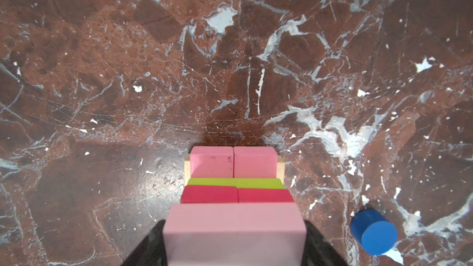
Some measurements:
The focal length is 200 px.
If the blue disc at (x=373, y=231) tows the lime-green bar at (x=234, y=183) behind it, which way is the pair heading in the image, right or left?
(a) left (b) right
(b) right
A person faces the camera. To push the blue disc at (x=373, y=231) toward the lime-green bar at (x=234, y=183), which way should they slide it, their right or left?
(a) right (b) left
(a) right
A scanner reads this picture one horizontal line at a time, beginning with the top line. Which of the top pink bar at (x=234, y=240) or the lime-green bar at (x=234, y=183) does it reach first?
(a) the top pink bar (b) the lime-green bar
(b) the lime-green bar
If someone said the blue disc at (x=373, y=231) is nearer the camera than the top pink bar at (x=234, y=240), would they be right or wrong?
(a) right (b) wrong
(b) wrong
